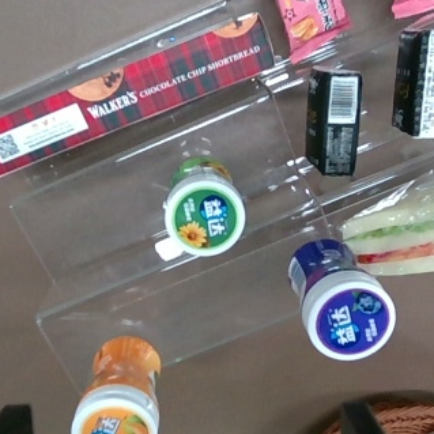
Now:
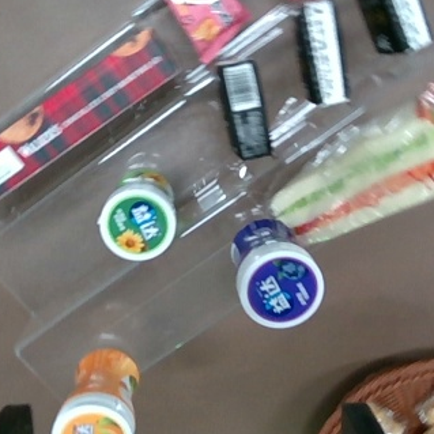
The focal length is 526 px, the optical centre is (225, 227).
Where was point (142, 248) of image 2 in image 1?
[203, 243]
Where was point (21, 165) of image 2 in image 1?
[85, 125]
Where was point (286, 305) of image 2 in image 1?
[352, 338]
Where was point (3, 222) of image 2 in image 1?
[39, 177]
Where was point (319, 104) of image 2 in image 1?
[412, 135]
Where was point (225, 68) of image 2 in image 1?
[332, 77]
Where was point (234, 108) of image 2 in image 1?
[330, 119]
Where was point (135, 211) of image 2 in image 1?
[207, 204]
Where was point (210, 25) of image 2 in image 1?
[311, 24]
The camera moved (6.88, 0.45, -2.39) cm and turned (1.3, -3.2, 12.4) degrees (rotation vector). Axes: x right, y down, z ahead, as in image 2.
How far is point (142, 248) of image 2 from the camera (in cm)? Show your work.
In image 1: (203, 243)
Lens distortion: small
Without the rotation = (203, 243) rotated by (-1.3, 3.2, -12.4) degrees = (237, 256)
Shift in x = 237 - 142 = 95 px
Pixels from centre = 237 - 225 = 12 px
Depth = (focal length × move right - pixels from centre × move ahead) / shift = (526 × 6.88 - 12 × (-2.39)) / 95 = (3618.88 - (-28.68)) / 95 = 3647.56 / 95 = 38.4 cm
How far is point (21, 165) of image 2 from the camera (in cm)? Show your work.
In image 1: (85, 125)
Lens distortion: small
Without the rotation = (85, 125) rotated by (-1.3, 3.2, -12.4) degrees = (99, 167)
Shift in x = 99 - 21 = 78 px
Pixels from centre = 99 - 225 = -126 px
Depth = (focal length × move right - pixels from centre × move ahead) / shift = (526 × 6.88 - (-126) × (-2.39)) / 78 = (3618.88 - 301.14) / 78 = 3317.74 / 78 = 42.5 cm
